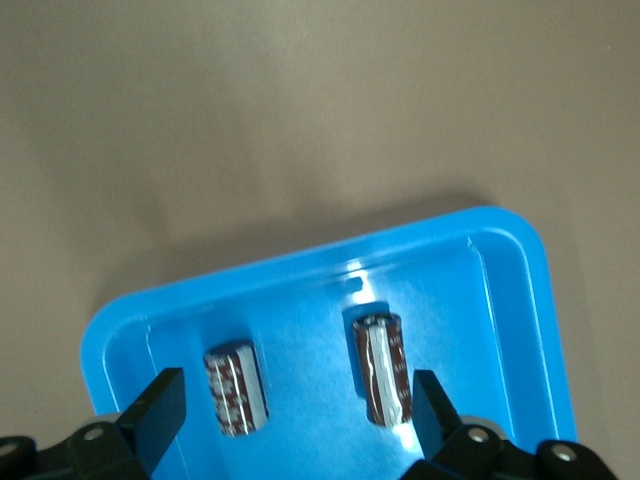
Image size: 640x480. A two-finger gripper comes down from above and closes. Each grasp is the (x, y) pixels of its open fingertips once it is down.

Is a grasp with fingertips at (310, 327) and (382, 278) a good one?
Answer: No

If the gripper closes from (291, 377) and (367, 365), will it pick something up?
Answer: No

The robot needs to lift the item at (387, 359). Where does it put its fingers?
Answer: [[340, 368], [415, 355]]

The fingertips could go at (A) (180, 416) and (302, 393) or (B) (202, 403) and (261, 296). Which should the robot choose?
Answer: A

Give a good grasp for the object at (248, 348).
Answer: [[196, 392], [280, 378]]

